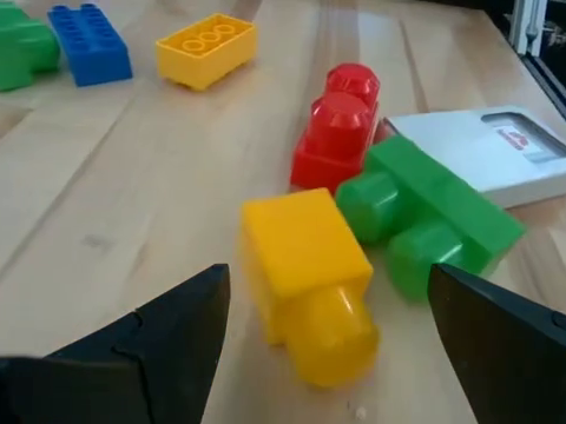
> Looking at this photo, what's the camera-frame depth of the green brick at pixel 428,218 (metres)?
0.136
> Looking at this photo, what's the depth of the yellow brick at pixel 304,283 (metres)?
0.107
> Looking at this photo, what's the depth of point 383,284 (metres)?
0.145
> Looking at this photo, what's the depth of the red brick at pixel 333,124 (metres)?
0.159
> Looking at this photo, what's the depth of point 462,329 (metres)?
0.087
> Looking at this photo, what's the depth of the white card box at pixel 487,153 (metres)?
0.177
